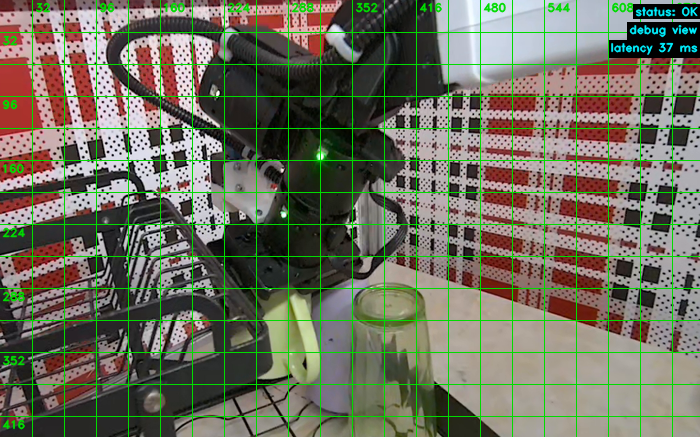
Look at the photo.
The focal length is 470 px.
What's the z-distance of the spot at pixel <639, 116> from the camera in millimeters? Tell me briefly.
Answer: Roughly 630 millimeters from the viewpoint.
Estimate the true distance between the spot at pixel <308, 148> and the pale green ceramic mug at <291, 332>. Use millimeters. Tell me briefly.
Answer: Around 159 millimeters.
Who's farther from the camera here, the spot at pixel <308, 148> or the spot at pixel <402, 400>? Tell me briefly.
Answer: Looks like the spot at pixel <402, 400>.
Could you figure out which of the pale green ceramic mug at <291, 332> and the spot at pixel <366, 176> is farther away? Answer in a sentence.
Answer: The pale green ceramic mug at <291, 332> is further away.
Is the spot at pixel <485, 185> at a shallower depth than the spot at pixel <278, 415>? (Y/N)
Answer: N
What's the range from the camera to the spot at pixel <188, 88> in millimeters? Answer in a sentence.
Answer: It's about 623 millimeters away.
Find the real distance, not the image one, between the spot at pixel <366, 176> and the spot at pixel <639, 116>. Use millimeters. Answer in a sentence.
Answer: I'd say 473 millimeters.
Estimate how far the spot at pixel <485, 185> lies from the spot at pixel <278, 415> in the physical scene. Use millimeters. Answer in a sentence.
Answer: I get 480 millimeters.
